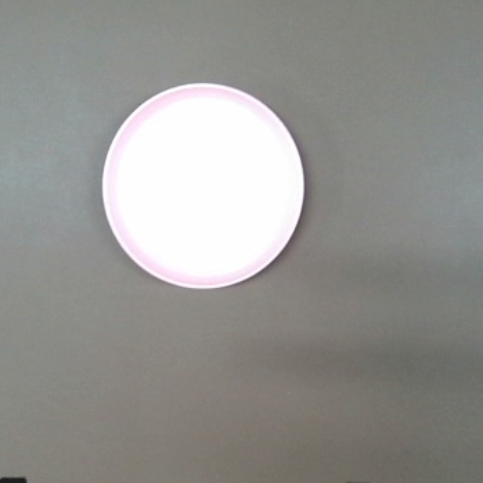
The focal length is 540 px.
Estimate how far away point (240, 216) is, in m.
0.552
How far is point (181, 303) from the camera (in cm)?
57.5
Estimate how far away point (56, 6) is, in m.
0.525
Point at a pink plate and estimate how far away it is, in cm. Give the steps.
Pixel: (204, 184)
Opposite edges: (204, 83), (204, 288)
Span in pixels = 288 - 83 = 205 px
True span ~ 20.0 cm
Depth = focal length * true span / span in pixels = 540 * 20.0 / 205 = 52.7 cm
